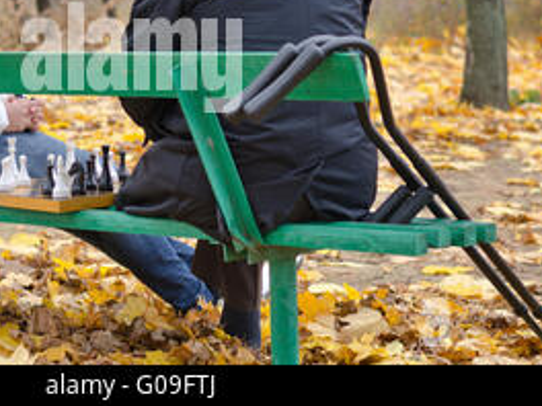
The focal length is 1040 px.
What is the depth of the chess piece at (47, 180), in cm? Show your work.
Edges: (52, 159), (46, 196)
Physical span: about 11.8 cm
Span in the image = sqrt((52 - 46)^2 + (196 - 159)^2) = 37 px
Depth = focal length * physical span / span in the image = 1040 * 11.8 / 37 = 331.7 cm
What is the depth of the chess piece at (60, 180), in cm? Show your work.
Edges: (61, 155), (61, 199)
Physical span: about 13.8 cm
Span in the image = 199 - 155 = 44 px
Depth = focal length * physical span / span in the image = 1040 * 13.8 / 44 = 326.2 cm
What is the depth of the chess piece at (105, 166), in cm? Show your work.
Edges: (105, 144), (105, 191)
Physical span: about 15.2 cm
Span in the image = 191 - 144 = 47 px
Depth = focal length * physical span / span in the image = 1040 * 15.2 / 47 = 336.3 cm
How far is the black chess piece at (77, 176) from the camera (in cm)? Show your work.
Edges: (75, 161), (80, 195)
Physical span: about 10.9 cm
Span in the image = sqrt((80 - 75)^2 + (195 - 161)^2) = 34 px
Depth = focal length * physical span / span in the image = 1040 * 10.9 / 34 = 333.4 cm
